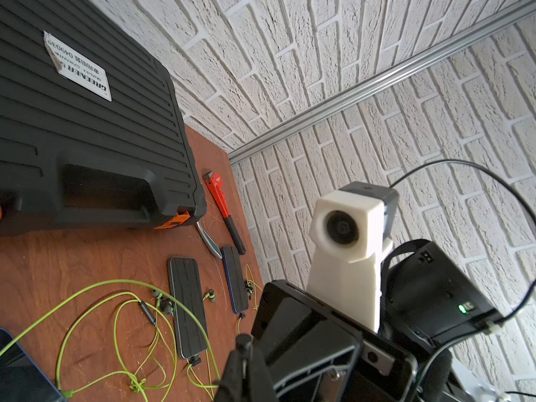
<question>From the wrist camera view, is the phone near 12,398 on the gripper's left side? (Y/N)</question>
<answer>Y</answer>
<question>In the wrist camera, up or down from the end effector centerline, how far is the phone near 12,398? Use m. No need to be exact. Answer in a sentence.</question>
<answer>From the hand camera's perspective, the phone near 12,398 is offset from the gripper centerline by 0.11 m down.</answer>
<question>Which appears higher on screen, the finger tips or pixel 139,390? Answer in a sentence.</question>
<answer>The finger tips are higher in the frame.</answer>
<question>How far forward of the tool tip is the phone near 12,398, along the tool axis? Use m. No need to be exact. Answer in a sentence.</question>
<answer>For the fingertips to be even with the phone near 12,398, the arm must advance 0.04 m.</answer>
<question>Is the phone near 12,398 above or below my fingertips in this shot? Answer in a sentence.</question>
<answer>In the shot, the phone near 12,398 is below the fingertips.</answer>
